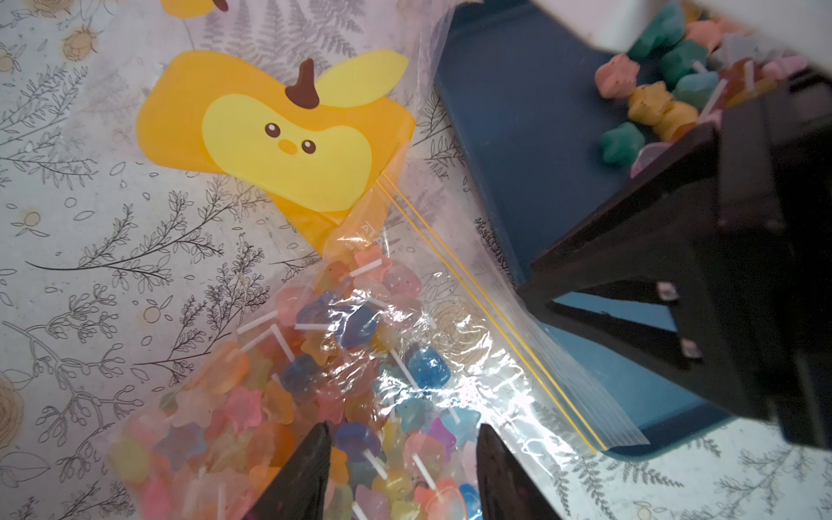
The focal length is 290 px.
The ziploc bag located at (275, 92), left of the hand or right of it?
left
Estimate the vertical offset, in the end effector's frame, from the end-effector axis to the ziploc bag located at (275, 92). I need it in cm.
up by 9.6 cm
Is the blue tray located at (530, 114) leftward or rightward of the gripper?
right
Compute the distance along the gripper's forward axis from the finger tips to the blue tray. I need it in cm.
14.1 cm
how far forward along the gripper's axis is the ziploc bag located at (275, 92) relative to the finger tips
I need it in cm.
11.2 cm
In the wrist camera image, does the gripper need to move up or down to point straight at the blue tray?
up
